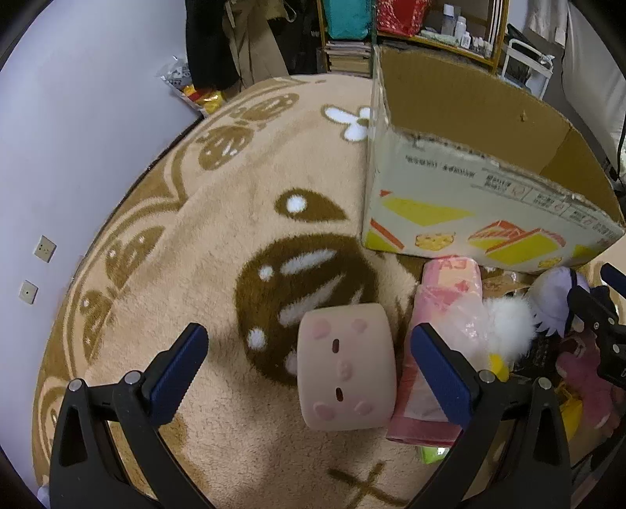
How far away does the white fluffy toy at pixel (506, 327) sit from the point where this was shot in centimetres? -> Estimated at 10.7 cm.
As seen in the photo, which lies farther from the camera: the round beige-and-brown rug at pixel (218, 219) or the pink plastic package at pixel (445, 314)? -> The round beige-and-brown rug is further away.
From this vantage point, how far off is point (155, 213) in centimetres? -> Point (155, 213) sits about 24.9 cm away.
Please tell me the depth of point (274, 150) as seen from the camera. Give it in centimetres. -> It's roughly 23.4 cm from the lens.
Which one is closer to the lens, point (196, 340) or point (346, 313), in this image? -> Point (196, 340), I think.
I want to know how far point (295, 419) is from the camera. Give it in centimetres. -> It's roughly 14.1 cm from the lens.
